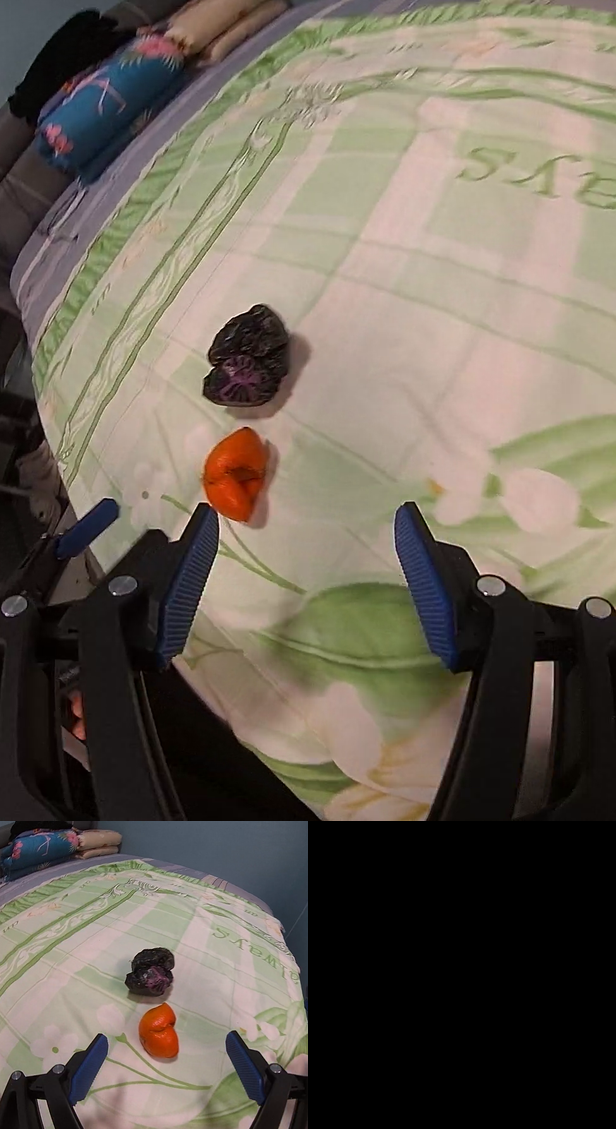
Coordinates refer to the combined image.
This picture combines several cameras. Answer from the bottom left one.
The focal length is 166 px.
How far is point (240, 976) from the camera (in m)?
0.346
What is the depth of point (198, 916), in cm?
47.6
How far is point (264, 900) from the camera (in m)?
1.215
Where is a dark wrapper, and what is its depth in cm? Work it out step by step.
Position in the image: (151, 974)
Opposite edges: (147, 996), (152, 948)
Apparent size = sqrt((152 - 147)^2 + (996 - 948)^2) = 48 px
Physical size: about 7.2 cm
Depth = focal length * physical size / apparent size = 166 * 7.2 / 48 = 24.9 cm
